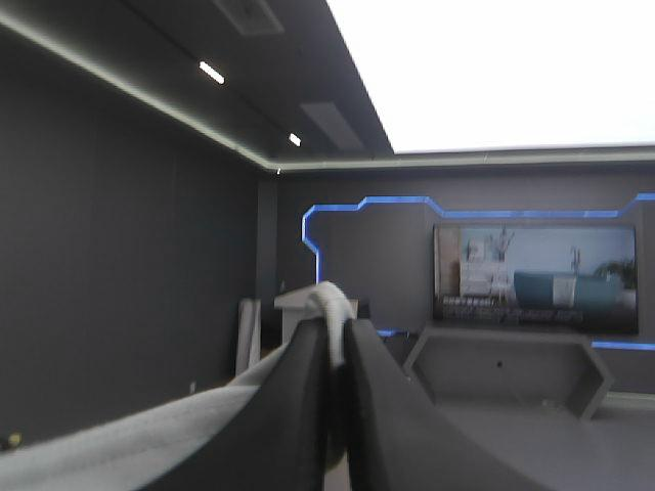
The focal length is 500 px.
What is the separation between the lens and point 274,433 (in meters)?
0.073

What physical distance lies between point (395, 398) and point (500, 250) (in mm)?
3013

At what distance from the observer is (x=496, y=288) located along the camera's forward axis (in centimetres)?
293.1

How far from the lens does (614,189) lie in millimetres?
2814

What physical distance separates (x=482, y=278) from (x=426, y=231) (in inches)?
16.63

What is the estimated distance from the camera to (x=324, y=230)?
3.048 meters

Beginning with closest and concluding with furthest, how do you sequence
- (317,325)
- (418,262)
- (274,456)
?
(274,456)
(317,325)
(418,262)

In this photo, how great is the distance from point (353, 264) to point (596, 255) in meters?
1.356

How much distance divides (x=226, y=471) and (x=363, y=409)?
0.083 feet

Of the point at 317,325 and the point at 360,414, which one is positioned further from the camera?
the point at 317,325

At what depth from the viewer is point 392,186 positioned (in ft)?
9.791

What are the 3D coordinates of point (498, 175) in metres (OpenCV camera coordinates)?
(0.984, -0.265, 2.902)

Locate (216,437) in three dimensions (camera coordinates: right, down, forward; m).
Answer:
(-0.016, 0.031, 0.073)

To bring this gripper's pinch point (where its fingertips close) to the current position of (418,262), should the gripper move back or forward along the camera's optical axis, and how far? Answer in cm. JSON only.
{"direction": "forward", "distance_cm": 282.6}

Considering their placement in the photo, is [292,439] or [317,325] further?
[317,325]

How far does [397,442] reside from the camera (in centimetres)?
7.0

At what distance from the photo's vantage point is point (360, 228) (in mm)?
3010

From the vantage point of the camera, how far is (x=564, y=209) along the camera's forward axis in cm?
284.5

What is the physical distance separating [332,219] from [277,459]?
2.979m

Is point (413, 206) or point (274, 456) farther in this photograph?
point (413, 206)

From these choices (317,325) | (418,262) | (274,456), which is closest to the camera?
(274,456)

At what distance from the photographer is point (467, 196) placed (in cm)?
292.0

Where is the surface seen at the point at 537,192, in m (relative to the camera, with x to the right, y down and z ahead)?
(1.190, -0.163, 2.869)

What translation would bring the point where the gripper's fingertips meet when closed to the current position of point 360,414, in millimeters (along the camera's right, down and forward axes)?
(4, -2, -42)

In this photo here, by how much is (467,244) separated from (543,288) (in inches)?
19.22

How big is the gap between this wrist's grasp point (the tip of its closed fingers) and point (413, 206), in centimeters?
289.7
